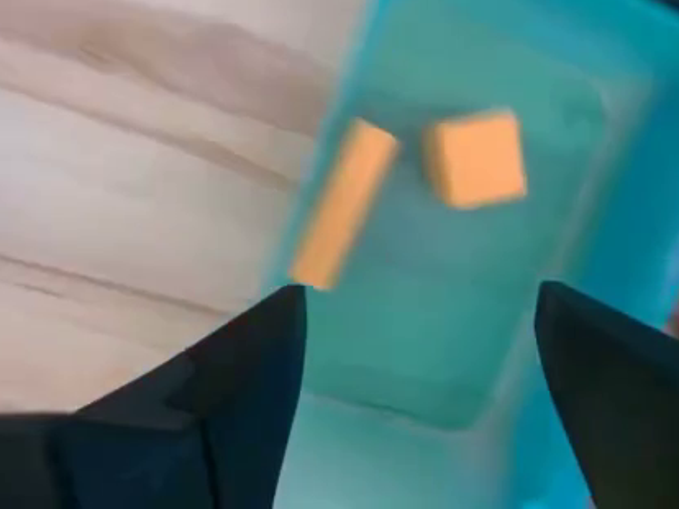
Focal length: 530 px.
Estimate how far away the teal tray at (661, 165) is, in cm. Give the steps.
Physical size ≈ 14.9 cm
Edges: (305, 179), (664, 324)
Size in pixels = √((664 − 305)² + (324 − 179)²) = 387 px
Depth = focal length × physical size / size in pixels = 530 × 14.9 / 387 = 20.4 cm
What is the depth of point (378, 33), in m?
0.21
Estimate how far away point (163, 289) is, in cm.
21.7
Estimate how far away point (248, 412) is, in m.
0.07
